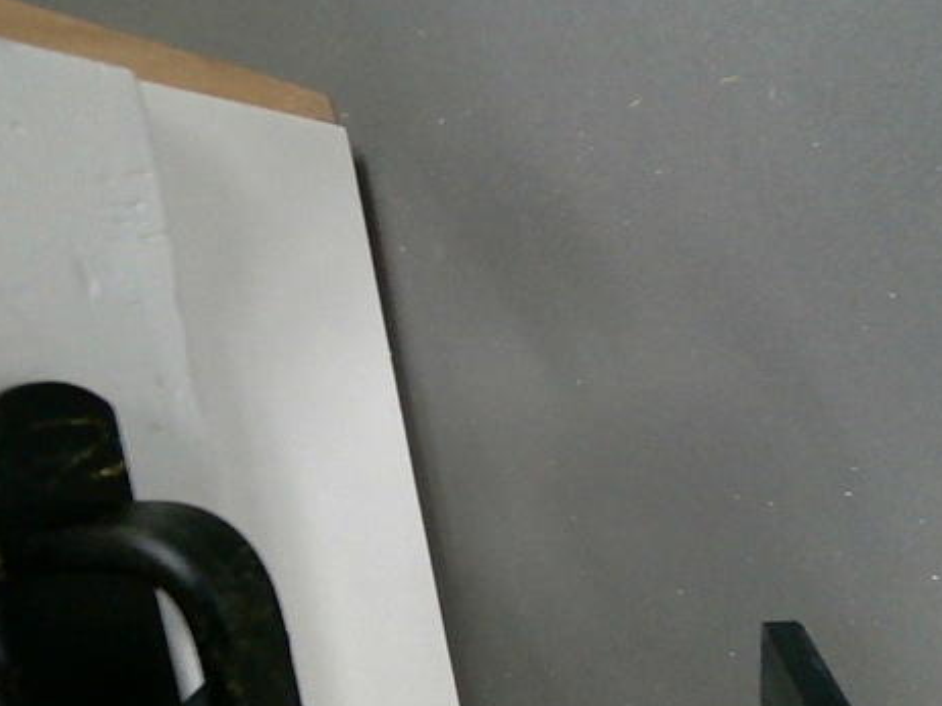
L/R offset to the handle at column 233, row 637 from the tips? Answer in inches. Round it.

From here, 2 in left.

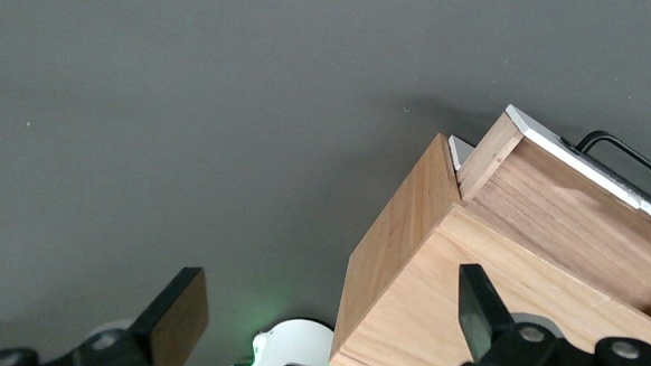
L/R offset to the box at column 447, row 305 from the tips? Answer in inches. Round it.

From here, 4 in right.

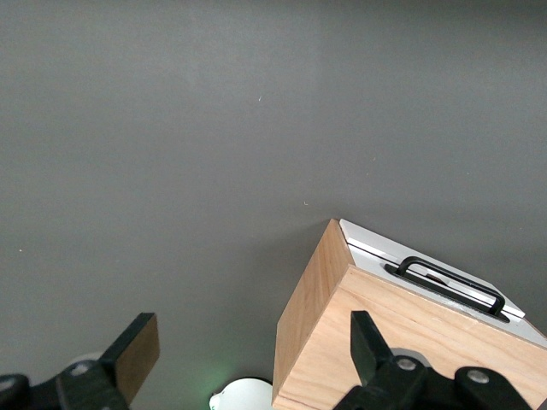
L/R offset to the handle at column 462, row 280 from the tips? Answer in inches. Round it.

From here, 11 in right.

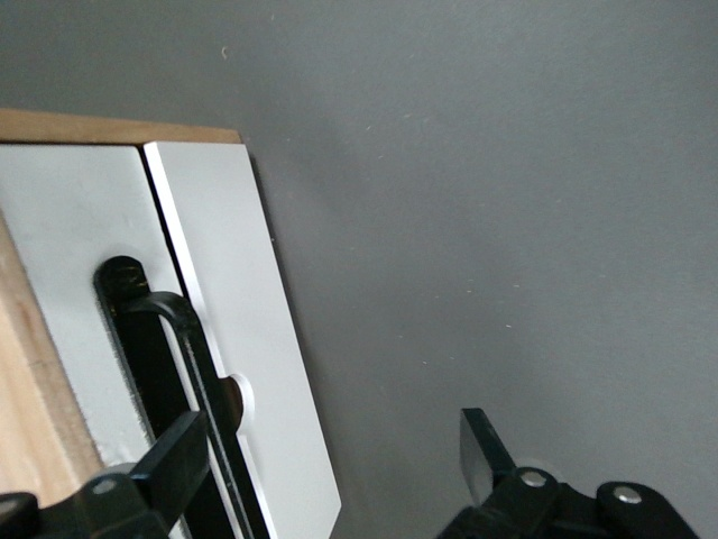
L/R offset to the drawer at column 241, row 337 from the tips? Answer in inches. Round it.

From here, 3 in left.

